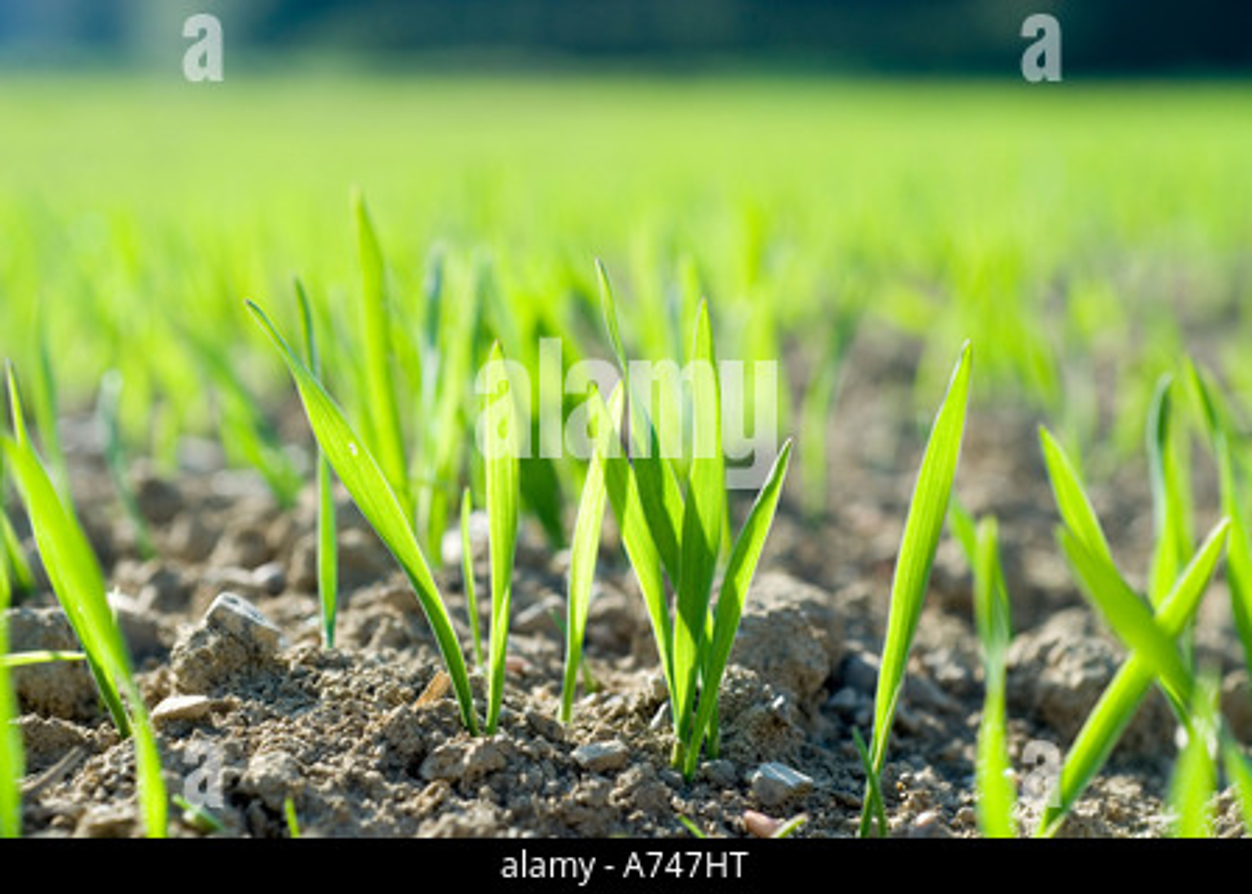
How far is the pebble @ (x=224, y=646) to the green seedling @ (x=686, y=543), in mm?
around 97 mm
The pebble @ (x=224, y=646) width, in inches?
around 0.5 in
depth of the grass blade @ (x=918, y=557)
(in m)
around 0.361 m
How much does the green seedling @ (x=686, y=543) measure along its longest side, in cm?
around 9.6 cm
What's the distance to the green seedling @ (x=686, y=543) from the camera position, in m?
around 0.381 m
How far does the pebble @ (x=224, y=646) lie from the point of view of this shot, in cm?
around 40.3 cm
